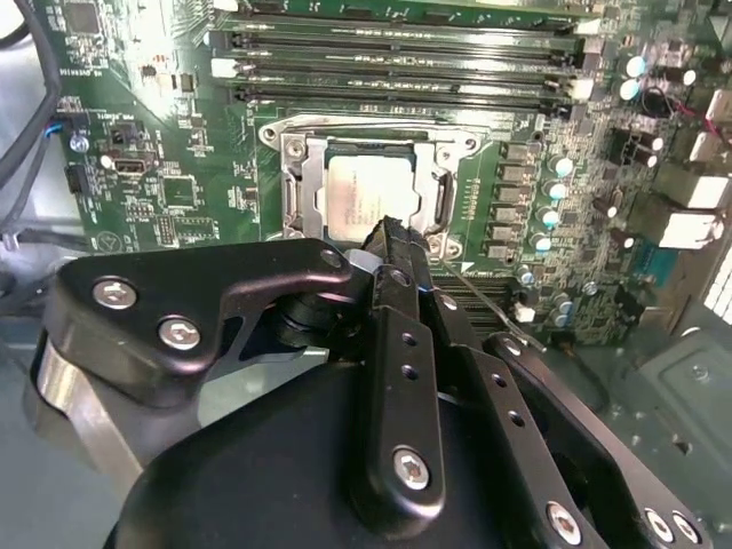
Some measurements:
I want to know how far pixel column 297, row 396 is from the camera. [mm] about 75 mm
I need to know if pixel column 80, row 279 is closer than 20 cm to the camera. yes
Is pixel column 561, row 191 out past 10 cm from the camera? yes
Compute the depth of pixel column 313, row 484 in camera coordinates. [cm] about 6.2 cm
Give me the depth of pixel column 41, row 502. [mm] about 175 mm
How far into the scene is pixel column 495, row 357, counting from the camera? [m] about 0.103 m
